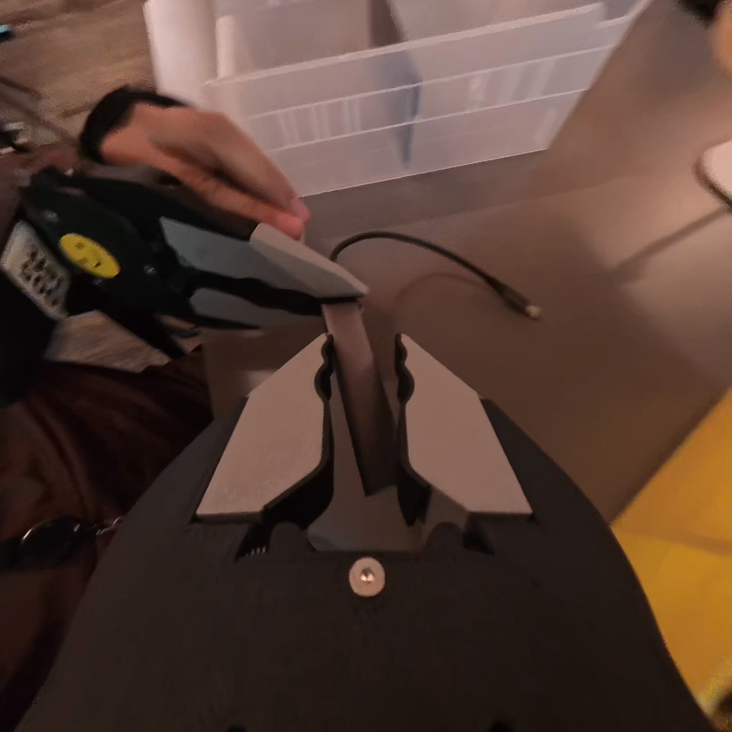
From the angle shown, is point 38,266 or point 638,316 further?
point 638,316

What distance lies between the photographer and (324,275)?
160mm

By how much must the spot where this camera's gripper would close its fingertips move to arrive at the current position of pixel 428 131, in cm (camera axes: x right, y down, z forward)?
(5.2, -17.7, 9.7)

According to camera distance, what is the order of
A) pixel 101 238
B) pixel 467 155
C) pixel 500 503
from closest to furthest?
pixel 500 503, pixel 101 238, pixel 467 155

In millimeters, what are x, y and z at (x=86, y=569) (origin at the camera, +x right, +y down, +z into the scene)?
(-198, 145, 218)

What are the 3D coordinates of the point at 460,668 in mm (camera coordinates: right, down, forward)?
(13, 40, 41)

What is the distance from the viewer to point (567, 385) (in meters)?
0.22

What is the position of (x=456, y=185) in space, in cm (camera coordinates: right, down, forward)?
(8.3, -16.6, 28.3)

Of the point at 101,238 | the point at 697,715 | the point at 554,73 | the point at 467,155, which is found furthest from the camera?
the point at 467,155

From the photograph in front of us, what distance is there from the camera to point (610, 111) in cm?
29.9

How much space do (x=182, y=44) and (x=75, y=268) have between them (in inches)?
15.91

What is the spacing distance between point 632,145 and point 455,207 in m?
0.18

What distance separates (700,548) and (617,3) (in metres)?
0.32

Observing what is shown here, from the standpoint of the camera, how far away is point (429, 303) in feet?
0.81

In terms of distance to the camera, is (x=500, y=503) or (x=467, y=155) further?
(x=467, y=155)

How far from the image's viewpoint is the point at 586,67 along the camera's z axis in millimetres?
222

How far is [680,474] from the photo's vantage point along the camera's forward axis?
17.8 cm

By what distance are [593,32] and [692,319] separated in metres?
0.21

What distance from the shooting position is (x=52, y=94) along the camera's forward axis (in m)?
1.63

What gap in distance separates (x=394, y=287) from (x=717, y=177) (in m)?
0.29

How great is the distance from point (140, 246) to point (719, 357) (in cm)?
37.2

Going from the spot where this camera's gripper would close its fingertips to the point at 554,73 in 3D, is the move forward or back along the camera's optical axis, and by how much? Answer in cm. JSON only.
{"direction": "forward", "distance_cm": 6.9}

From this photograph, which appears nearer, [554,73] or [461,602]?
[461,602]

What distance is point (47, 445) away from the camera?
0.24 m

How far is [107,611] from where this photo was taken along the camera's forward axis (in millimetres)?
49

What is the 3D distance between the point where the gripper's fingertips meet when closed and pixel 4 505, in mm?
274

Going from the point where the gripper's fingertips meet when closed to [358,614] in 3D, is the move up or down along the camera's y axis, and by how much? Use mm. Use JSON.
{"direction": "down", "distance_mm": 51}
